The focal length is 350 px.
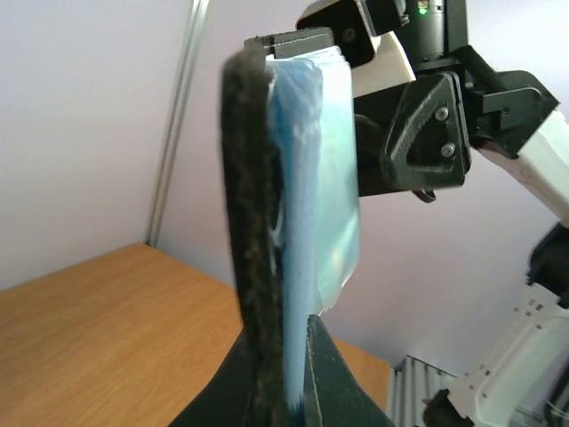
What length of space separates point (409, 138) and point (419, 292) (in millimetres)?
681

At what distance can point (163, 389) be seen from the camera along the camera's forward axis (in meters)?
0.53

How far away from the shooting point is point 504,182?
2.197 ft

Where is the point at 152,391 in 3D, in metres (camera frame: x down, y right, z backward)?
(0.274, -0.195, -0.522)

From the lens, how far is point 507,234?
68.7cm

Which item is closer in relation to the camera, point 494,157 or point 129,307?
point 494,157

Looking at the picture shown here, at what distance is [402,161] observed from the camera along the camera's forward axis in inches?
6.29

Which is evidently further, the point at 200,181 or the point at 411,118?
the point at 200,181

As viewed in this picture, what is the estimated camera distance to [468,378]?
44.9cm

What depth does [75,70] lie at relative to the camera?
60.7 centimetres

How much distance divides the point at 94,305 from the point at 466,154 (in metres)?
0.69

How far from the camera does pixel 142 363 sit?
22.30 inches

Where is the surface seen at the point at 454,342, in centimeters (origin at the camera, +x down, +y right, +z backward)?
(29.2, 38.3, -76.4)

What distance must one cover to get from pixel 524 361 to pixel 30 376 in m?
0.65

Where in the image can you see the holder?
(256, 222)

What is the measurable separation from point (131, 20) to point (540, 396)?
3.650 feet

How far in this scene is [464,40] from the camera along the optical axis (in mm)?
271

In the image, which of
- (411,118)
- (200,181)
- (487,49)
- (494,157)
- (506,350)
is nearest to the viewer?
(411,118)
